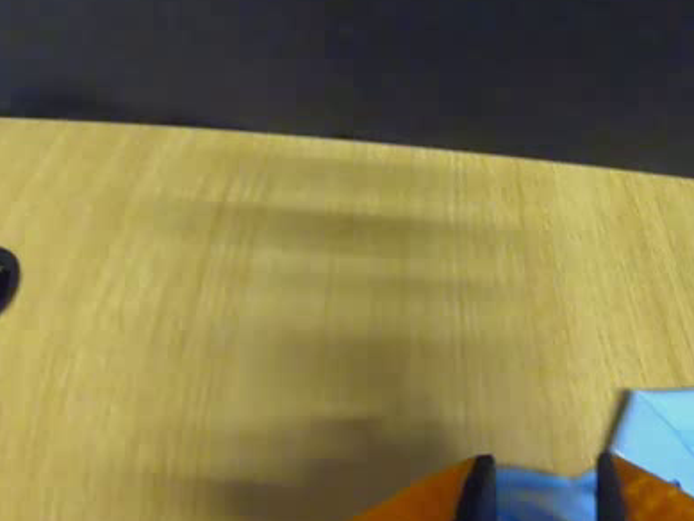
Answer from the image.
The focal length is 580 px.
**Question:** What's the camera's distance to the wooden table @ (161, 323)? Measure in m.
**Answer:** about 0.289 metres

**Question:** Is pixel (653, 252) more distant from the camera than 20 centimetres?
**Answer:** yes

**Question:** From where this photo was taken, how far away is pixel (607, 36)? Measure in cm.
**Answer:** about 24.1 centimetres

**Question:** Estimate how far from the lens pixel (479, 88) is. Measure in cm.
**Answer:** about 29.6 centimetres

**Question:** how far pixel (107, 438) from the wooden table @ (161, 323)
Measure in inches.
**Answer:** about 2.9 inches

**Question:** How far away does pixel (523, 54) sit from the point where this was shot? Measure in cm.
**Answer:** about 26.6 centimetres

